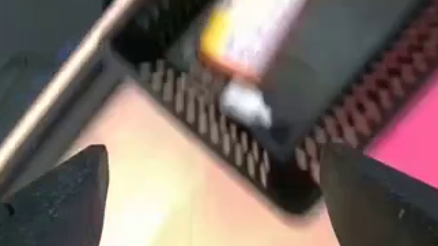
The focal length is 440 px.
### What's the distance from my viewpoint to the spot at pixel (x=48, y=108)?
Its depth is about 21.3 cm.

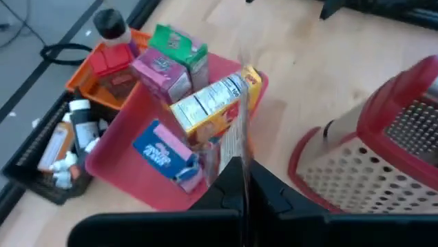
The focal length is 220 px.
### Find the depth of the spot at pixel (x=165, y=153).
Close to 25.5 cm.

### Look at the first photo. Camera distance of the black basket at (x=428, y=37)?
It's 19.2 cm away.

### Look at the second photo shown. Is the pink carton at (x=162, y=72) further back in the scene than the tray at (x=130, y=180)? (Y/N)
N.

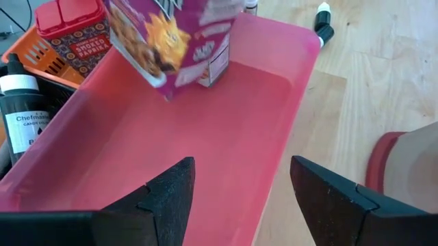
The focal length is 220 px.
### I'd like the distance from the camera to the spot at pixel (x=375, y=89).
I'd say 25.4 cm.

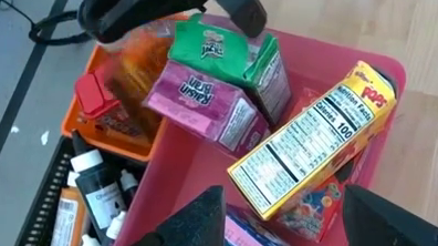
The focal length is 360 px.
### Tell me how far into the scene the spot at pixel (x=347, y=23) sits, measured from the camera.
It's roughly 37.4 cm from the lens.

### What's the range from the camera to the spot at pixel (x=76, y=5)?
Close to 166.0 cm.

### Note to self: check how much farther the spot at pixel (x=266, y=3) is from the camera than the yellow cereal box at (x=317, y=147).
It's 18.4 cm farther away.

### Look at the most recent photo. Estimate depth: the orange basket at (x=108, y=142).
The depth is 37.6 cm.

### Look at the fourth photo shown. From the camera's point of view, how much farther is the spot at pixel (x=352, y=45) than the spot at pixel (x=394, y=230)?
The spot at pixel (x=352, y=45) is 29.5 cm farther back.

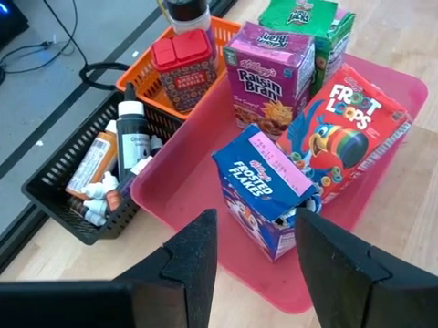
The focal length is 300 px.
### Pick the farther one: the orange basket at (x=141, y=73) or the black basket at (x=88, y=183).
Farther: the orange basket

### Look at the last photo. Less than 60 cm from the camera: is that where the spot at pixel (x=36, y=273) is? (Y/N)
Y.

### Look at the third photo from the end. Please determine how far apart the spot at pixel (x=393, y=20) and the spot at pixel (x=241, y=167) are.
The distance is about 29.1 cm.

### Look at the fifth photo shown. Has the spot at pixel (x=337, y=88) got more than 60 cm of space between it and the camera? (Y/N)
N.

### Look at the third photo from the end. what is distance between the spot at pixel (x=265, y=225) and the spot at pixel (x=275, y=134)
About 9.2 cm, straight-line.

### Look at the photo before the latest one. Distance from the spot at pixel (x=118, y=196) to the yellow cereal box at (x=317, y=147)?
Estimated: 21.8 cm.

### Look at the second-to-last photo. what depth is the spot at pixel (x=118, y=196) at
Its depth is about 36.2 cm.

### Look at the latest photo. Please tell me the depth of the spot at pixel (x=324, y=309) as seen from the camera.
It's 8.0 cm away.

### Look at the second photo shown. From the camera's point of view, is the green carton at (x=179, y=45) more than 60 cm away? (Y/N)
N.

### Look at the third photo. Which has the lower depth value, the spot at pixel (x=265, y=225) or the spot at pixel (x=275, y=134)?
The closer one is the spot at pixel (x=265, y=225).

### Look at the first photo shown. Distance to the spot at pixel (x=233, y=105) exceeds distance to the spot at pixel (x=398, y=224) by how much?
Around 13.0 cm deeper.

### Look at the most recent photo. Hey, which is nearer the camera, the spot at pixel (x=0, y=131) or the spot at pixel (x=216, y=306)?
The spot at pixel (x=216, y=306) is closer to the camera.

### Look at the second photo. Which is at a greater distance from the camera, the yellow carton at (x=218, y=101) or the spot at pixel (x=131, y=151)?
The farther one is the spot at pixel (x=131, y=151).

